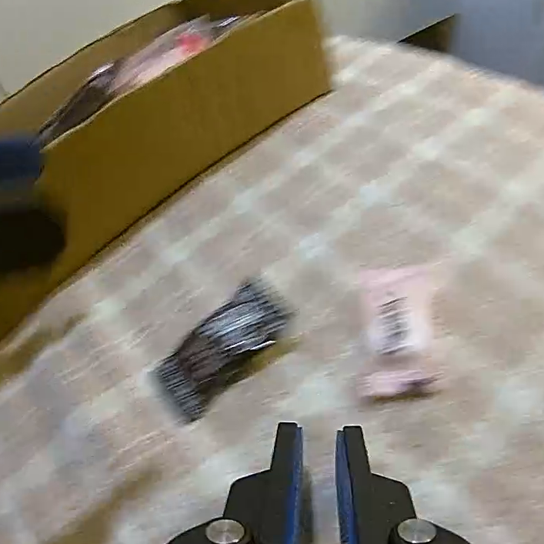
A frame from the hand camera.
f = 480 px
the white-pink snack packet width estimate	2.3 cm
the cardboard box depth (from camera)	20.9 cm
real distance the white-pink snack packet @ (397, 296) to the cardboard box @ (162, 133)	13.8 cm
